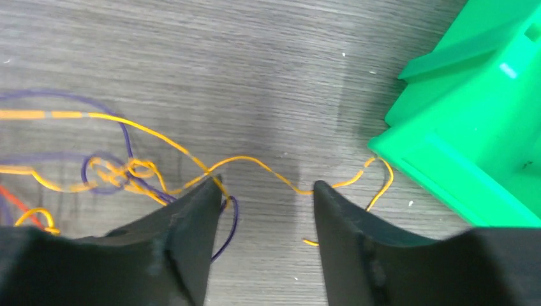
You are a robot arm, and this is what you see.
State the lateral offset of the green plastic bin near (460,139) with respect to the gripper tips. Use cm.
Right: 13.0 cm.
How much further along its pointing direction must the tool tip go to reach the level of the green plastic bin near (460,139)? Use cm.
4.3 cm.
